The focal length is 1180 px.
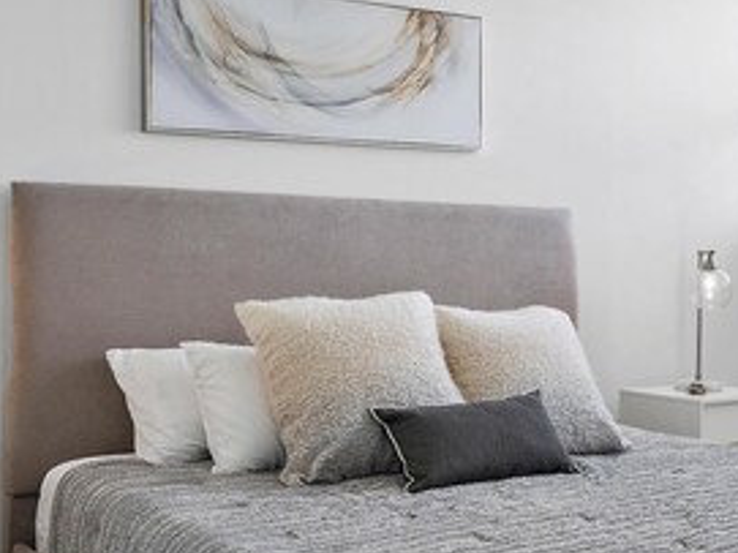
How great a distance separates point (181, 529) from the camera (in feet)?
8.03

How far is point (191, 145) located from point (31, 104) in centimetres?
48

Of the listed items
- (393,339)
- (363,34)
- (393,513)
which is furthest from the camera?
(363,34)

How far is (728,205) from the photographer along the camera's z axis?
4871mm

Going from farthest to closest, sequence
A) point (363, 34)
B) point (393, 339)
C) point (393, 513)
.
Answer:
point (363, 34), point (393, 339), point (393, 513)

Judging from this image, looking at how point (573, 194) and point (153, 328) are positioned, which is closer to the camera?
point (153, 328)

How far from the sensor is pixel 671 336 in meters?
4.70

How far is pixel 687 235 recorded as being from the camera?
15.6 feet

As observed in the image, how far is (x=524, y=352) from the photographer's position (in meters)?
3.40

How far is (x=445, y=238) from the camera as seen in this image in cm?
397

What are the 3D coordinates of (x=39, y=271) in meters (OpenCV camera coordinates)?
(-0.90, -0.01, 3.31)

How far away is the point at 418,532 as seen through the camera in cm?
235

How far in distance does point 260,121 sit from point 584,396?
1311mm

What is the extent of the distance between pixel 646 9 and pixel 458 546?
3.02 meters

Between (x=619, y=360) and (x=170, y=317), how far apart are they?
192 cm

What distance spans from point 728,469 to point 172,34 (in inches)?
79.8

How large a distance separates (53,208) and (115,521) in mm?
1007

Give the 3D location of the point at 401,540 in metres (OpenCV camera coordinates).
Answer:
(0.06, 0.51, 2.28)

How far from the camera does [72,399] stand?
10.9 feet

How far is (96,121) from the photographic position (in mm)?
3511

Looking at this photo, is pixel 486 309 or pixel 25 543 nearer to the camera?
pixel 25 543

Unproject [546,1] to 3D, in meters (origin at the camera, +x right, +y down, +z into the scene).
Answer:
(0.66, -1.02, 4.36)

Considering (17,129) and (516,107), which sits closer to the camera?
(17,129)
